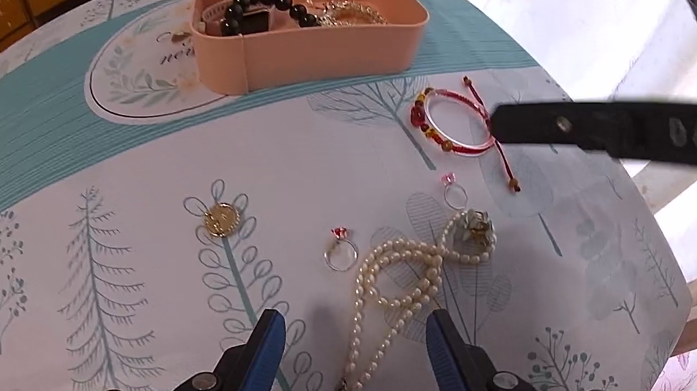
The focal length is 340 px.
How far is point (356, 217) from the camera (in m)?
0.182
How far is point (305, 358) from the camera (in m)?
0.147
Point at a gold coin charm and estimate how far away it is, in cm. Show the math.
Position in the image: (222, 219)
Edges: (208, 233), (235, 206)
Size in pixels = sqrt((235 - 208)^2 + (233 - 206)^2) = 38 px
Physical size: about 2.0 cm
Depth = focal length * physical size / size in pixels = 340 * 2.0 / 38 = 17.9 cm
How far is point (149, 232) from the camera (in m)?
0.160
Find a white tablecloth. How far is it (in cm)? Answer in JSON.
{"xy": [109, 188], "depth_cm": 16.6}
